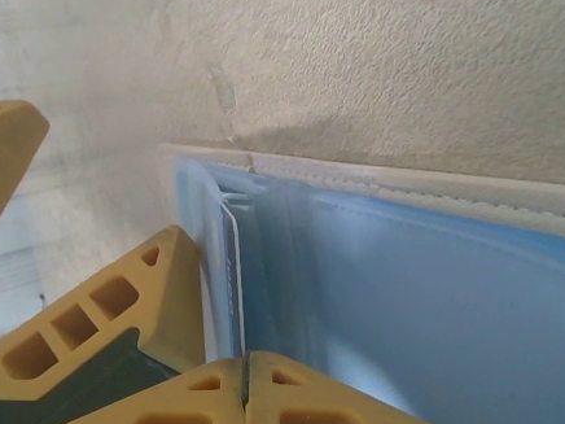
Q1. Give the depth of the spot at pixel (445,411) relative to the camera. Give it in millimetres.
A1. approx. 89 mm

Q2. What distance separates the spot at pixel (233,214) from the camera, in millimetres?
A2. approx. 120 mm

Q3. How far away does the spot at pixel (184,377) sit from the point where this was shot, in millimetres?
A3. approx. 81 mm

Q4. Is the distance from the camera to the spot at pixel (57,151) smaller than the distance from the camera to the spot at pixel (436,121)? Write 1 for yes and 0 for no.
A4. 0

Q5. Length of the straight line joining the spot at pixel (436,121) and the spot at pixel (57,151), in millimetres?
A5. approx. 308 mm

